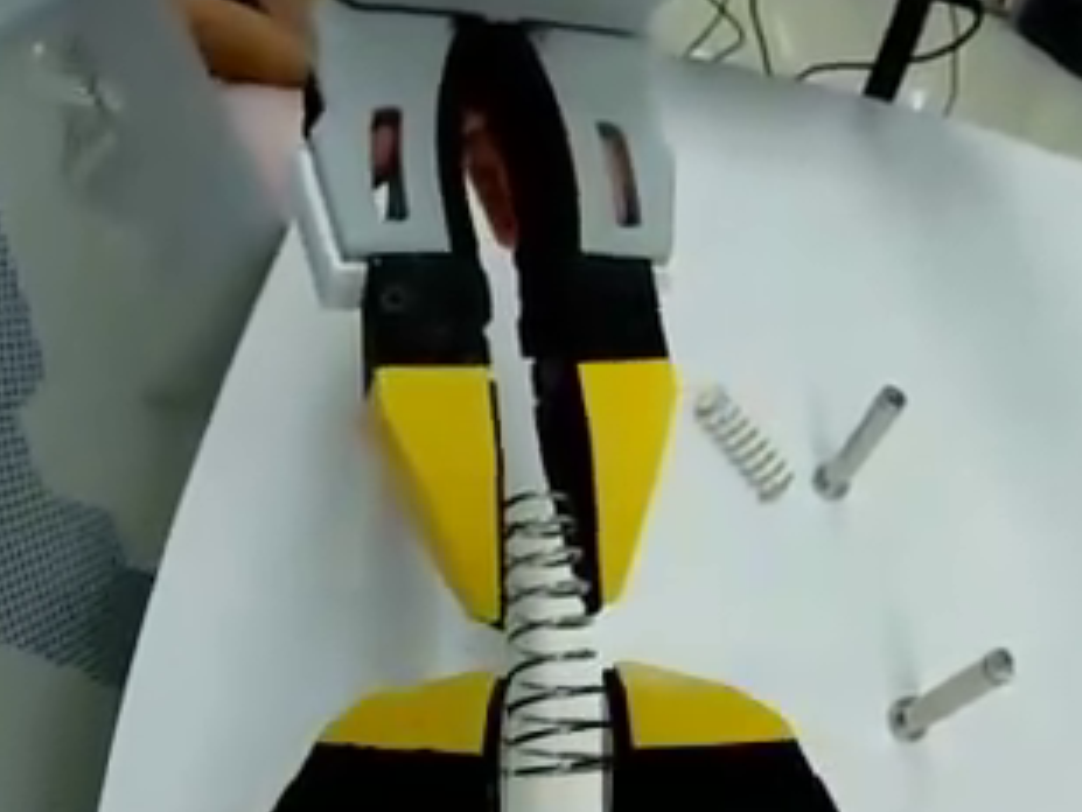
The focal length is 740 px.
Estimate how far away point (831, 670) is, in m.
0.23
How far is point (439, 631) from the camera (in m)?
0.23
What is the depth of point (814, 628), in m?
0.24
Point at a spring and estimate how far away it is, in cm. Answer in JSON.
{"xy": [737, 435], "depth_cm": 29.2}
